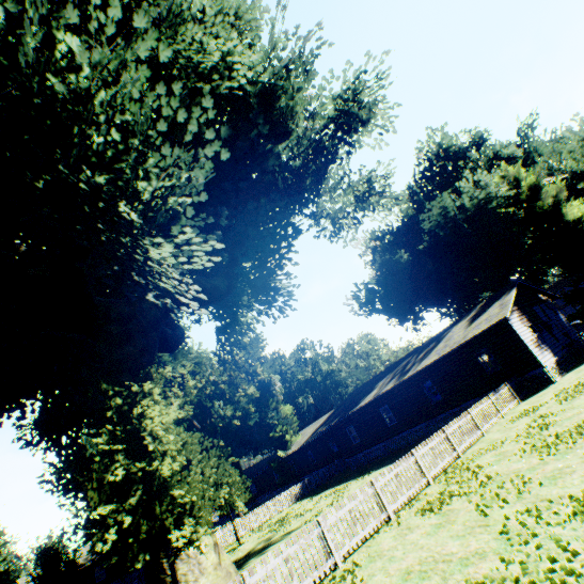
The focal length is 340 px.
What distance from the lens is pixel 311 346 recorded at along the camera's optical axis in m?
64.4

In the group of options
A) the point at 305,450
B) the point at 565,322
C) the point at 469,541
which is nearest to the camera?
the point at 469,541

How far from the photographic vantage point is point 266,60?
24.5 m

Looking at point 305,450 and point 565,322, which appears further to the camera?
point 305,450

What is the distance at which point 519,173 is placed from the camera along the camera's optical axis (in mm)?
27483

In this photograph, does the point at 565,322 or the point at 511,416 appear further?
the point at 565,322

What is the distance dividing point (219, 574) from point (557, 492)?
11676mm

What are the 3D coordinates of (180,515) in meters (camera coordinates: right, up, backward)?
(-3.23, -6.56, -9.99)

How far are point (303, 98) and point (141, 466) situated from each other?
89.3 ft

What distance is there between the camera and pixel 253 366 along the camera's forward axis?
169 feet

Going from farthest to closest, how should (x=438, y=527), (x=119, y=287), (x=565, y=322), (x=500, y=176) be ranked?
(x=500, y=176) → (x=565, y=322) → (x=119, y=287) → (x=438, y=527)

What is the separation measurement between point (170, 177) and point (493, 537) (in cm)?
1257

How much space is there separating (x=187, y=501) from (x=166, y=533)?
1.01 metres

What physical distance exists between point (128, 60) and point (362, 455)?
3206 cm

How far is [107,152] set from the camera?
11297 mm

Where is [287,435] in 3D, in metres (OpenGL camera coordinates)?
(-0.50, -19.99, -47.05)

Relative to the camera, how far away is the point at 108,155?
11650 millimetres

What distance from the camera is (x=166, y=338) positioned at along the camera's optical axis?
2089 cm

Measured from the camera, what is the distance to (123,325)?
1719cm

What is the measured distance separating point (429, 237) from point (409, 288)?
20.1ft

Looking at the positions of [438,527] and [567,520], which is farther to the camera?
[438,527]

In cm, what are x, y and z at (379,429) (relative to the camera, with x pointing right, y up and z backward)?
(765, -1199, -2895)

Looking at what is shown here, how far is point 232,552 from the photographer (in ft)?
72.8
